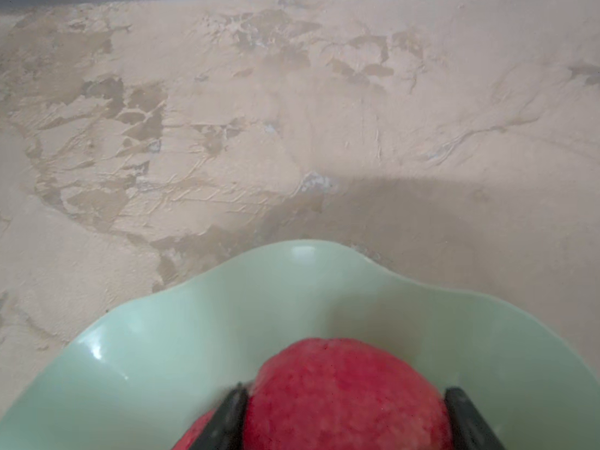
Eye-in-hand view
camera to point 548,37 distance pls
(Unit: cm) ~19.8 centimeters
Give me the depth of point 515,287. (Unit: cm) ~15.9 centimeters
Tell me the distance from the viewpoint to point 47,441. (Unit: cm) ~13.6 centimeters
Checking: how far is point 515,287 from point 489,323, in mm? ~68 millimeters
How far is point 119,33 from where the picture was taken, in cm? ~30.1 centimeters
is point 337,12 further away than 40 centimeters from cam nope
